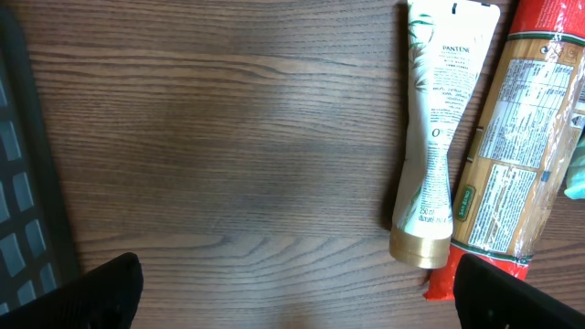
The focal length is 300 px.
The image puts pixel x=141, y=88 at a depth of 9.7 inches.
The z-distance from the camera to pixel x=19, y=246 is 8.1 inches.
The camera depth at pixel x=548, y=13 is 8.6 inches.
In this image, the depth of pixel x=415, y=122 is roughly 9.1 inches.
